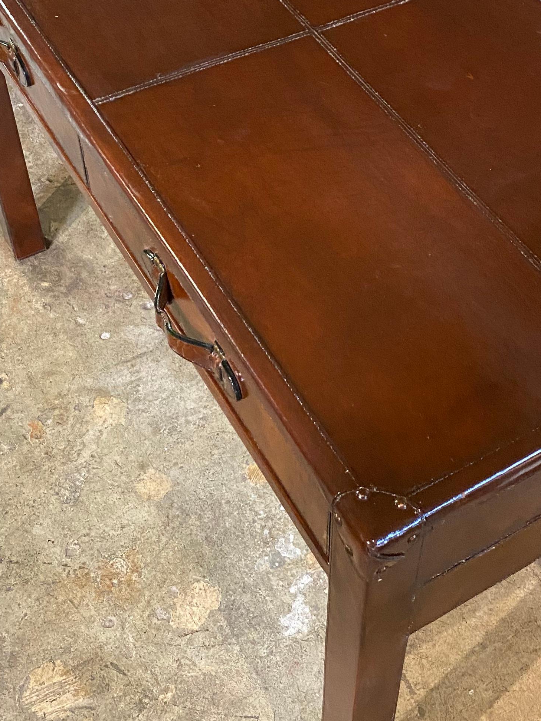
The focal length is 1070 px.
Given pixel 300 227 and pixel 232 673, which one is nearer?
pixel 300 227

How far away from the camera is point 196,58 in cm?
134

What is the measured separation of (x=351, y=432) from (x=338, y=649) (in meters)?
0.27

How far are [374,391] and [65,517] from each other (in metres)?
0.90

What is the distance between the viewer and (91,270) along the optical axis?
6.94 ft

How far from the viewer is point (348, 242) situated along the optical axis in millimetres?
1139

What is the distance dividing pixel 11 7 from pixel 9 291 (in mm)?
776

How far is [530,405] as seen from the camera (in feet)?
3.29

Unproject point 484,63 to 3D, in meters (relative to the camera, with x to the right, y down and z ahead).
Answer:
(0.28, -0.38, 1.33)

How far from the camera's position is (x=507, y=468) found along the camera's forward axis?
96 centimetres

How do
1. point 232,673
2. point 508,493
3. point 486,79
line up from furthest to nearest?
point 232,673
point 486,79
point 508,493

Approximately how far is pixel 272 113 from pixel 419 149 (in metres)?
0.18

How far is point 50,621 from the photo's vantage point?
1.67 m

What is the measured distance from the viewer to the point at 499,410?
1.00m

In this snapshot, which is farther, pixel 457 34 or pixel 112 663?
pixel 112 663

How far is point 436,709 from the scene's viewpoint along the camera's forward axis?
157 cm

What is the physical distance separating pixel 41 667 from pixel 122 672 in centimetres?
12

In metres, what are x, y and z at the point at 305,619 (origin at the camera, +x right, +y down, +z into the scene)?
(0.05, 0.39, 1.66)

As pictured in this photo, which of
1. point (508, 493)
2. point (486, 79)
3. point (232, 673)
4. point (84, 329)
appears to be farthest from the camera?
point (84, 329)

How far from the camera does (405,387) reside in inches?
40.1

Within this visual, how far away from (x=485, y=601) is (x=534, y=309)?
0.73 meters

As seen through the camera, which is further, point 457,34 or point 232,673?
point 232,673

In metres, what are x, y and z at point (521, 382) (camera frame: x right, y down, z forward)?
(0.24, 0.02, 1.02)
